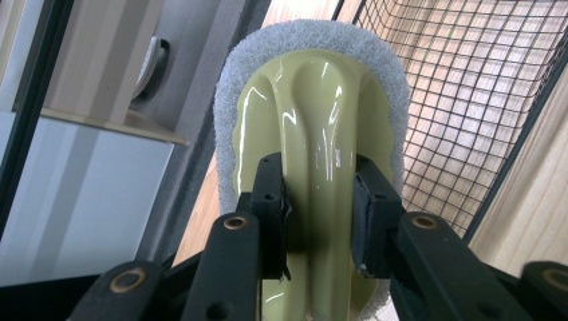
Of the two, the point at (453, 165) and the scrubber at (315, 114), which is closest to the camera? scrubber at (315, 114)
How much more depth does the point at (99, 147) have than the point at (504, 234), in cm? 94.6
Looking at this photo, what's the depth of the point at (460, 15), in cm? 26.9
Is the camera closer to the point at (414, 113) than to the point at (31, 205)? Yes.
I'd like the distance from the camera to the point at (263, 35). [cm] 10.0
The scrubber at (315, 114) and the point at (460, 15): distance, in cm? 26.9
